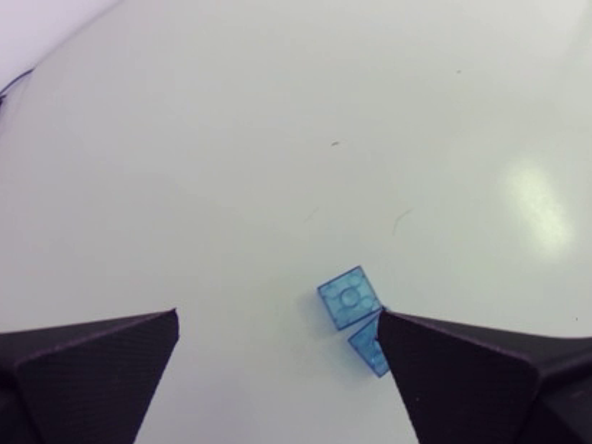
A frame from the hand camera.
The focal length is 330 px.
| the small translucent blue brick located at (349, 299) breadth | 3.1 centimetres. |
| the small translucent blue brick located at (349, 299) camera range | 19.3 centimetres. |
